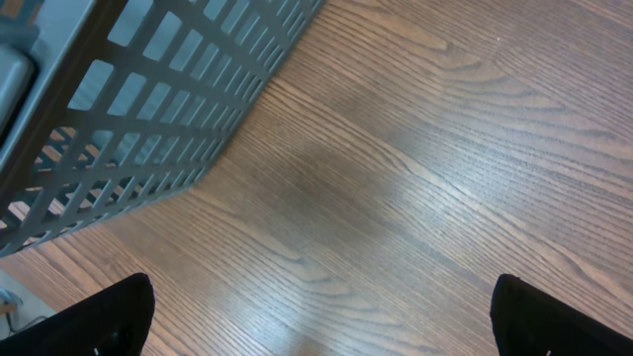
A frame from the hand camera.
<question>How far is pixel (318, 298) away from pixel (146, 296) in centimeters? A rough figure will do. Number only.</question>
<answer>30</answer>
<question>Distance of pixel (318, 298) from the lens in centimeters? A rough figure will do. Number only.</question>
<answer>37</answer>
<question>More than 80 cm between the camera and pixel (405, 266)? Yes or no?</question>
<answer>No</answer>
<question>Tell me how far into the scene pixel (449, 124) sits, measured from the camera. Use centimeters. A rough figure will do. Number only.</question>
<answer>34</answer>
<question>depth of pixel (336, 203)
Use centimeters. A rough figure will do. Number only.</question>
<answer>36</answer>
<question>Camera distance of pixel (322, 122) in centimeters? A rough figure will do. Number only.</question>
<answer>36</answer>
